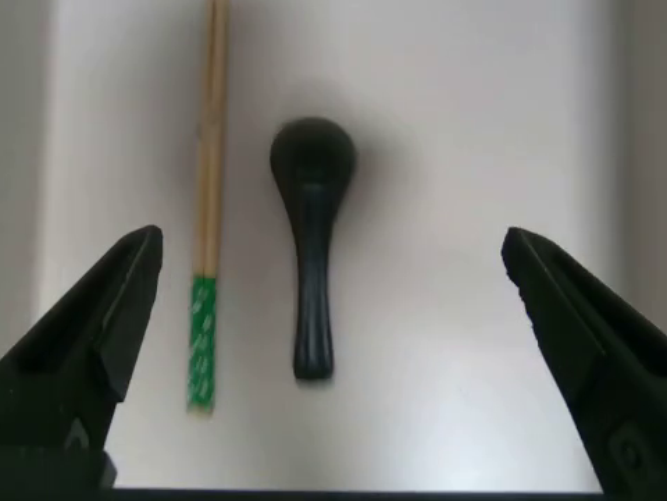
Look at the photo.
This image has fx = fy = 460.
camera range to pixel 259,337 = 9.8 inches.
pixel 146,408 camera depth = 9.6 inches.
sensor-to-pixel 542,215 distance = 10.1 inches.
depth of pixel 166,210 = 9.4 inches.
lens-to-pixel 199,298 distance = 9.5 inches.
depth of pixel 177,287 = 9.5 inches.
